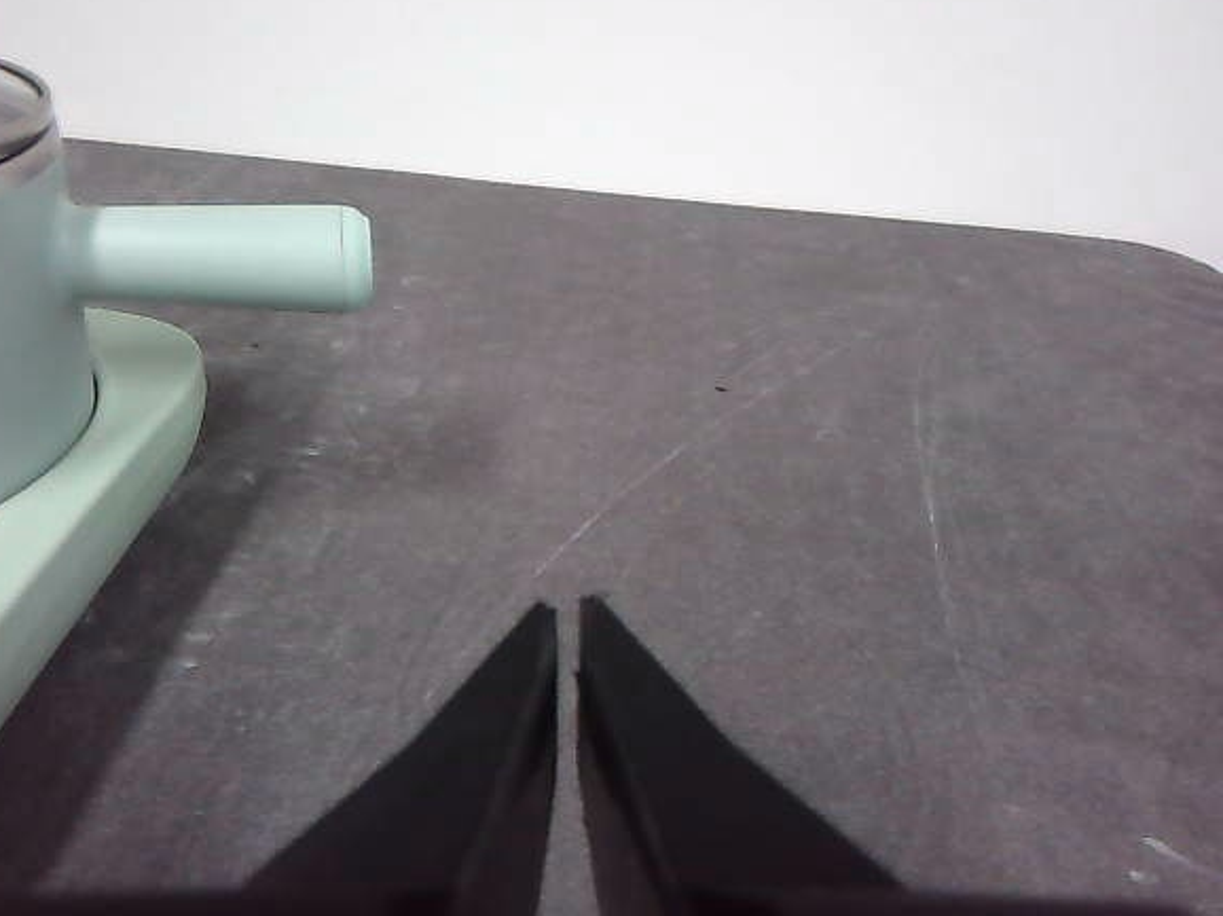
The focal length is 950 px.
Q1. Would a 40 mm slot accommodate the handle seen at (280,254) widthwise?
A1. yep

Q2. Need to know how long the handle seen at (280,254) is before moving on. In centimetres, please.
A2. ~8.0 cm

